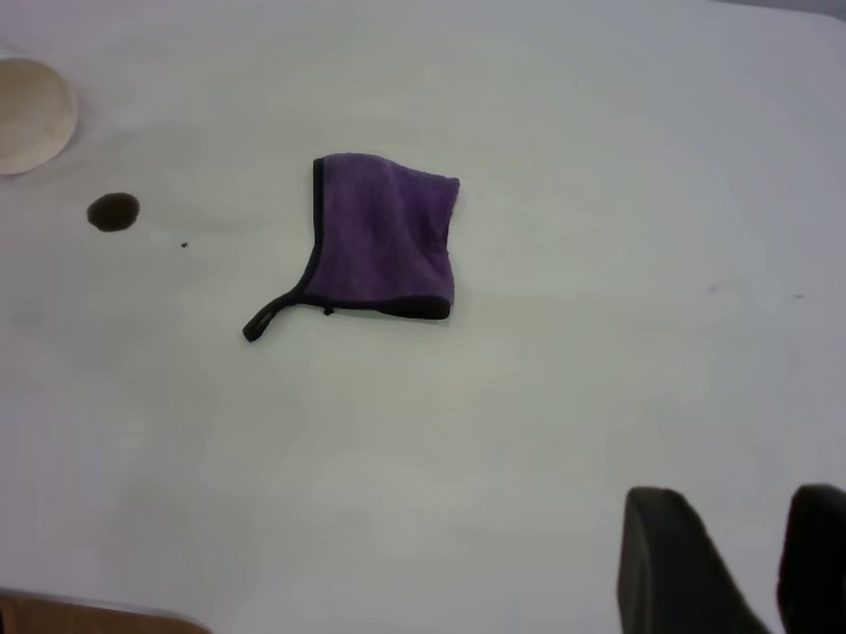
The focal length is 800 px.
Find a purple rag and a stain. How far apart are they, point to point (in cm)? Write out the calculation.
Purple rag: at (380, 258), depth ≈ 56.1 cm
Stain: at (113, 211), depth ≈ 58.6 cm
Offset in the image plane ≈ 19.7 cm
Depth offset = 58.6 − 56.1 = 2.5 cm
Distance = √(offset in the image plane² + depth offset²) = √(19.7² + 2.5²) = 19.9 cm
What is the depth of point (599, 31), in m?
0.706
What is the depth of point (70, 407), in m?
0.505
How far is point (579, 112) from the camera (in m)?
0.654
